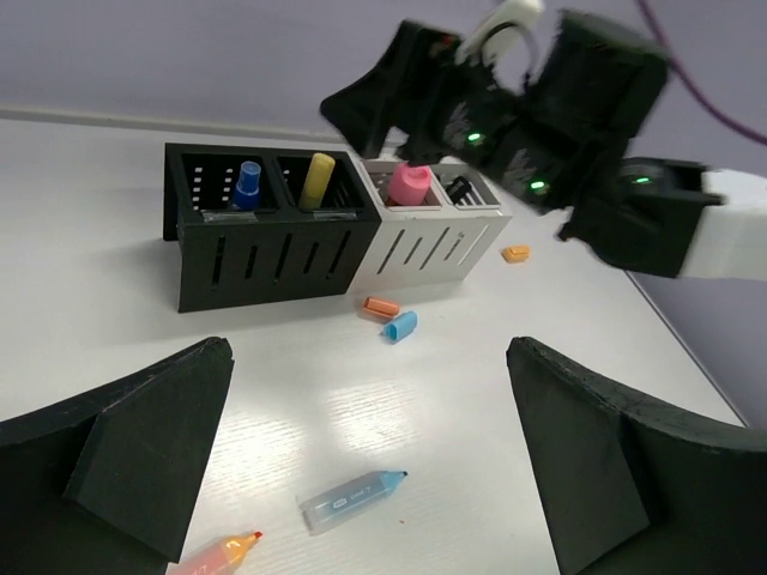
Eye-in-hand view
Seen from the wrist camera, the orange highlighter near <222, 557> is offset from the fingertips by 118 millimeters to the left.
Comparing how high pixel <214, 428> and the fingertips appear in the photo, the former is lower.
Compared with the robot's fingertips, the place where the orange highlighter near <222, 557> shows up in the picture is lower.
